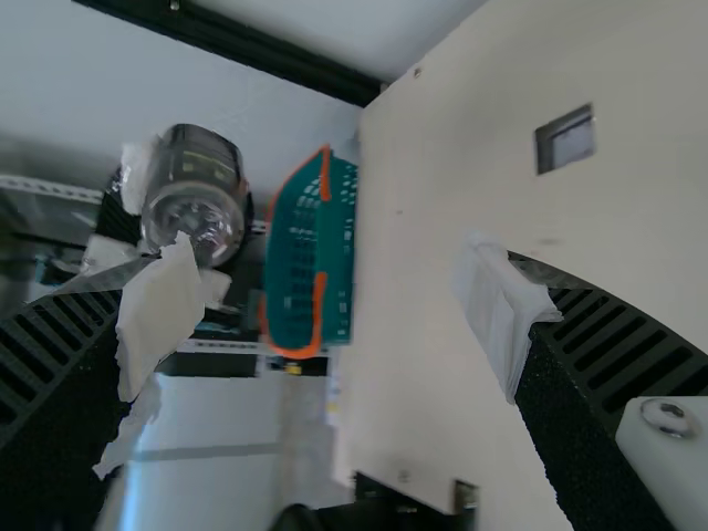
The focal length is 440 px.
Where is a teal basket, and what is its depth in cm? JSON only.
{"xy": [305, 315], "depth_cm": 93.7}
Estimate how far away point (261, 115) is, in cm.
89.7
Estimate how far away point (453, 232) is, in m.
0.53
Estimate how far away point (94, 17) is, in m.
0.65
